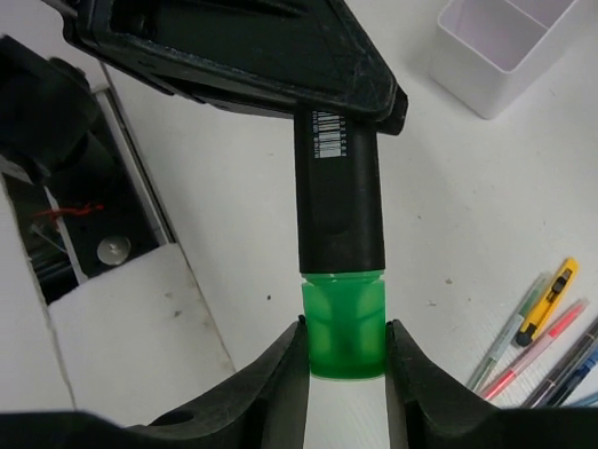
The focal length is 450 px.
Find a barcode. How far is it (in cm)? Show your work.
Position in the image: (328, 125)
Opposite edges: (329, 113), (329, 157)
Size in the image = 157 - 113 = 44 px
Physical size ≈ 1.4 cm
Distance from the camera = focal length × physical size / size in the image = 450 × 1.4 / 44 = 14.3 cm
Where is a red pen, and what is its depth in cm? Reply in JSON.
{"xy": [531, 354], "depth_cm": 39.5}
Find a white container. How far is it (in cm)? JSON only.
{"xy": [497, 41], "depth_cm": 44.8}
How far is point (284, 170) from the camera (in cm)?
45.7
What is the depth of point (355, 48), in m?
0.127
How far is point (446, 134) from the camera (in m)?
0.474
